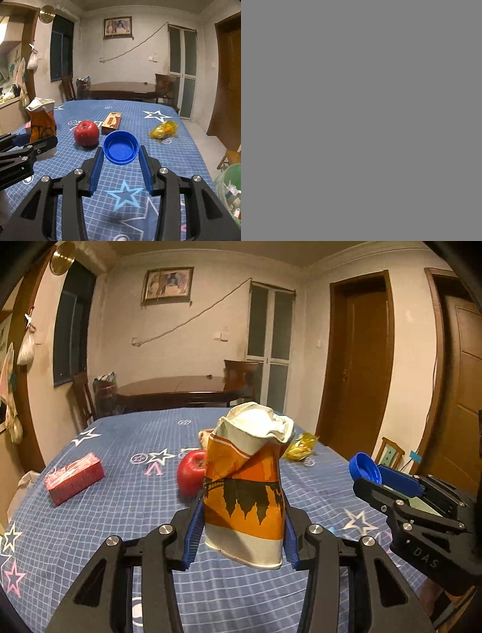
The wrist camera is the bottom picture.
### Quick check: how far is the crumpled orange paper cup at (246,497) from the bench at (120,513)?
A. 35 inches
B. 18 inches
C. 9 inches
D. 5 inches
C

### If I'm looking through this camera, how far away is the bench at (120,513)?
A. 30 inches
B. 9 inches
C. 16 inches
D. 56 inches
B

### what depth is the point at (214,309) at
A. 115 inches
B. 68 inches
B

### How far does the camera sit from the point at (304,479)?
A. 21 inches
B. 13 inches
B

